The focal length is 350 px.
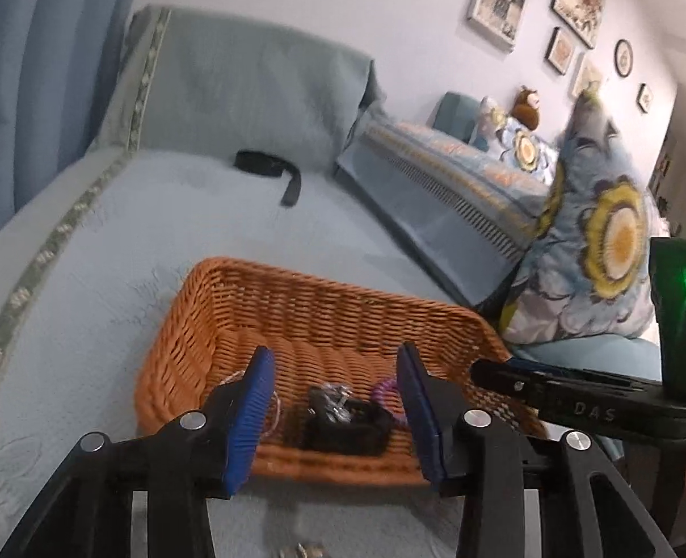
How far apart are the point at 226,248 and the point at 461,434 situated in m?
0.438

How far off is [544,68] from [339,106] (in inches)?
48.61

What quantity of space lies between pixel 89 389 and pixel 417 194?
0.696 meters

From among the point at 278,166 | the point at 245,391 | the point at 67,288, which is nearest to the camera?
the point at 245,391

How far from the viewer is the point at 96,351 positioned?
23.6 cm

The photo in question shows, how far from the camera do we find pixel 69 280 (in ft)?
0.957

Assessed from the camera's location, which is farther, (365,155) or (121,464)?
(365,155)

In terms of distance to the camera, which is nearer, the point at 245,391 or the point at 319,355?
the point at 245,391

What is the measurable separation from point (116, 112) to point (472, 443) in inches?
41.98

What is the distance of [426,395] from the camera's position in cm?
8.7

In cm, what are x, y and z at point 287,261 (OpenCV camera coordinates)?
(-7.7, -2.3, 48.0)

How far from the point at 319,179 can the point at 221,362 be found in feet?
2.624

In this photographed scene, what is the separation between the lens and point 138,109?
0.773 meters

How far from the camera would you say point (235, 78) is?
33.66 inches

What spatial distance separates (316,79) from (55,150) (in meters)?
0.768

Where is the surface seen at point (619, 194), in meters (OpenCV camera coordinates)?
(0.386, -0.113, 0.362)

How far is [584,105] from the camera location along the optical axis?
1.175ft

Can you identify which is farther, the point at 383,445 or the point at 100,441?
the point at 383,445

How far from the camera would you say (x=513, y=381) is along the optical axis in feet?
0.615

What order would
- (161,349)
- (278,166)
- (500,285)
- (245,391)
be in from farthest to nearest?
1. (278,166)
2. (500,285)
3. (161,349)
4. (245,391)

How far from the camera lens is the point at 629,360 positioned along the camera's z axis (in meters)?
0.391

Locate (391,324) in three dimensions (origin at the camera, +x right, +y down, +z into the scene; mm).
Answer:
(47, 45, 338)

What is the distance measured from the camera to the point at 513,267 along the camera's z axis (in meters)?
0.501
